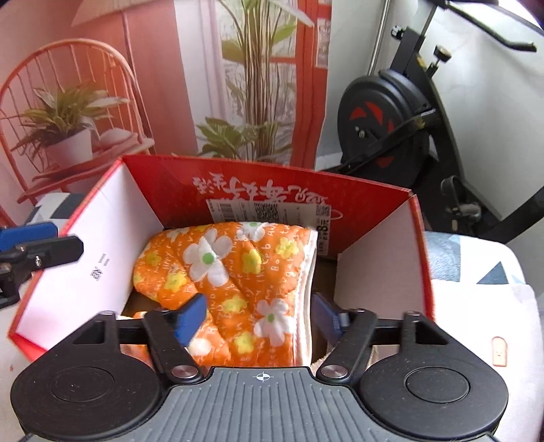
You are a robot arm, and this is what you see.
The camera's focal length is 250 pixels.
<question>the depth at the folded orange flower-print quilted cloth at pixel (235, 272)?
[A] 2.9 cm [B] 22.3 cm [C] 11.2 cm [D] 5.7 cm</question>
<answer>B</answer>
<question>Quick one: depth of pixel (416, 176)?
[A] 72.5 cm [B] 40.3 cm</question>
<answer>A</answer>
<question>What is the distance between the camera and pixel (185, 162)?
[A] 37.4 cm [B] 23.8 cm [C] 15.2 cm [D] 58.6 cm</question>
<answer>B</answer>
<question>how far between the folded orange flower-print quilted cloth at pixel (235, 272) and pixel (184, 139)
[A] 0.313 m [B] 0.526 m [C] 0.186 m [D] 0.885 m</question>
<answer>B</answer>
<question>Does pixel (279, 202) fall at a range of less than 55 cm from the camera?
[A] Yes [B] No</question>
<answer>A</answer>
